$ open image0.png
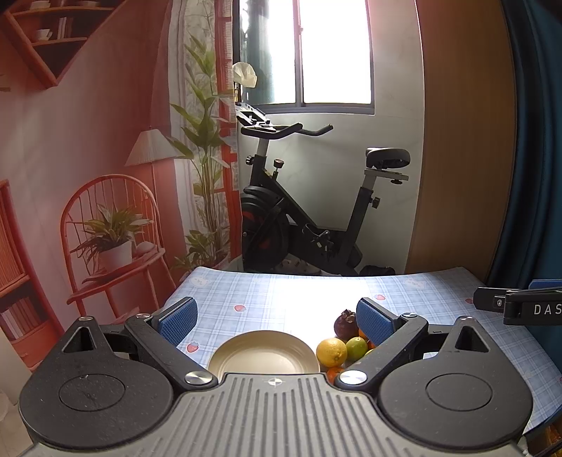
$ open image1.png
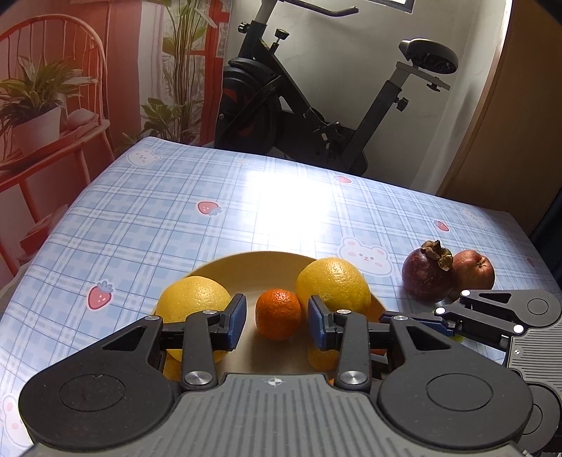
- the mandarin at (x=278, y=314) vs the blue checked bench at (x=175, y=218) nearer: The mandarin.
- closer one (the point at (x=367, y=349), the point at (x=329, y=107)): The point at (x=367, y=349).
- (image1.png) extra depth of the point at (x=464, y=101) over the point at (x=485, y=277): 40.1 cm.
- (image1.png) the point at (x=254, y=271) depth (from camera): 22.7 cm.
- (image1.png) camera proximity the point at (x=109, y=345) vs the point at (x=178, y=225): The point at (x=109, y=345).
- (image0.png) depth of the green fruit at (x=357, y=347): 43.7 cm.
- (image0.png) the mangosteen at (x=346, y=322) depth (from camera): 48.7 cm.
